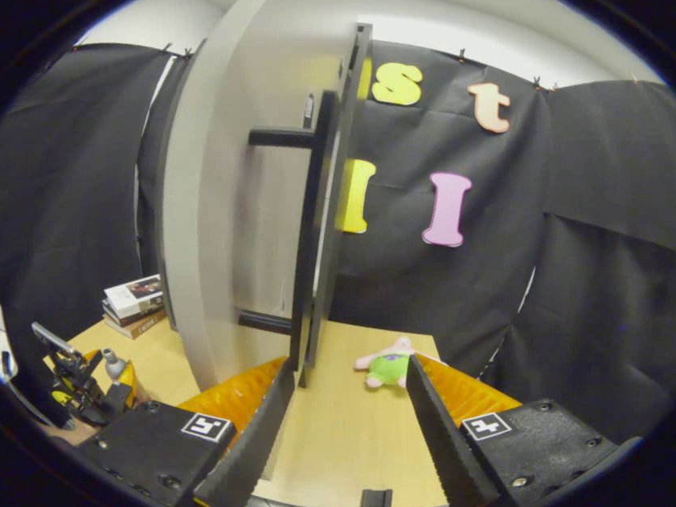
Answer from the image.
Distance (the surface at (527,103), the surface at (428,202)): 66.0 cm.
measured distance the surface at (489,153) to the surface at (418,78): 40.8 cm.
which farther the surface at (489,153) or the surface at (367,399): The surface at (489,153).
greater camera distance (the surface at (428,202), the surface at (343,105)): The surface at (428,202).
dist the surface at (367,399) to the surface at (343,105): 67.6 cm.
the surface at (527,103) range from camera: 61.7 cm.
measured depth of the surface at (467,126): 72.0 cm.
